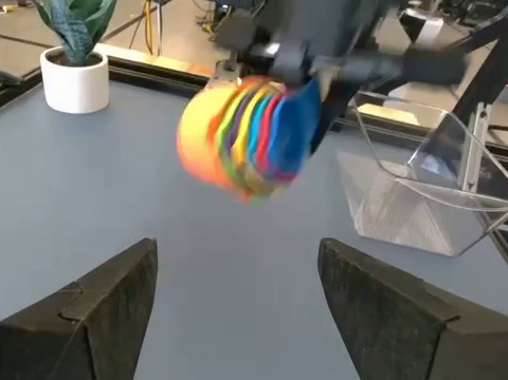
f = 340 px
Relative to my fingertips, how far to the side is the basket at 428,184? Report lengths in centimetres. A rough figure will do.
21 centimetres to the right.
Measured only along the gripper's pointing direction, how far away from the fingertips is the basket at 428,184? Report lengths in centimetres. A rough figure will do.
22 centimetres.
